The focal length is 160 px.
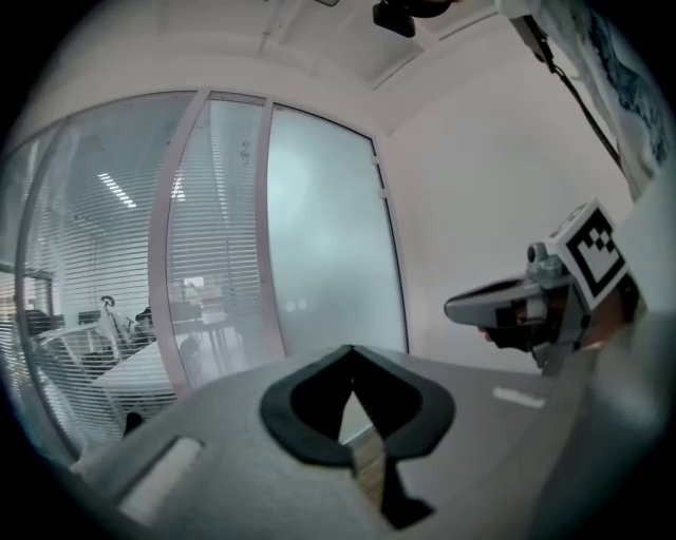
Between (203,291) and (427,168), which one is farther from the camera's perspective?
(427,168)

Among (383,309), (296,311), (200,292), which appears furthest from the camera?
(383,309)

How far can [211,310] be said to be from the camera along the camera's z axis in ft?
1.55

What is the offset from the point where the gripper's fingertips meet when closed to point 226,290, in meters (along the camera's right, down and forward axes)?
(-0.446, 0.039, 0.405)

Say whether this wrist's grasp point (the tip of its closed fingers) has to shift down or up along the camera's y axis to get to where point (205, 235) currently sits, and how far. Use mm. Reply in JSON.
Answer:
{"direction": "up", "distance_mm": 169}

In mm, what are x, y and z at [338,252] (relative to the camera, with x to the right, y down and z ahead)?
(-26, -72, 837)

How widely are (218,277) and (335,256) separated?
541 mm

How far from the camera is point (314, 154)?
0.83m

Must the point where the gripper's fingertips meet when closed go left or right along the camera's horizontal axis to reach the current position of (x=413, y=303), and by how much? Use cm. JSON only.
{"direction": "right", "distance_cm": 50.8}

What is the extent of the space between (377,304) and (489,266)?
740 mm

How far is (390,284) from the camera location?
102.3 centimetres

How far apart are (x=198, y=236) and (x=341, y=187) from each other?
0.79 meters

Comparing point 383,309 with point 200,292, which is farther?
point 383,309

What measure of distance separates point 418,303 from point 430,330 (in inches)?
10.00

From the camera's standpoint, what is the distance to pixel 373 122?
119.1cm

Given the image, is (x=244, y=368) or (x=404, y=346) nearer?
(x=244, y=368)

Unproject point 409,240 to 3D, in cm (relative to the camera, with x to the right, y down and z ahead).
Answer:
(50.1, -19.1, 115.2)

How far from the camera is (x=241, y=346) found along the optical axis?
510mm

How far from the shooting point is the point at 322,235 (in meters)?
0.80

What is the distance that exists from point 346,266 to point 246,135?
876 millimetres

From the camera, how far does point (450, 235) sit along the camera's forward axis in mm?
963

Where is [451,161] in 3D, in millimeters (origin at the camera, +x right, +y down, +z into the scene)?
(754, -730, 865)

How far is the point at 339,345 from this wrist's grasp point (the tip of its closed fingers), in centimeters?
74.2

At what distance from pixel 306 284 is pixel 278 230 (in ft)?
0.91

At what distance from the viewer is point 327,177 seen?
0.86 m

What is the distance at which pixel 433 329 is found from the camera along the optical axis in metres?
1.09

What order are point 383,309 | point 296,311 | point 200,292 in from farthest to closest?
point 383,309
point 296,311
point 200,292
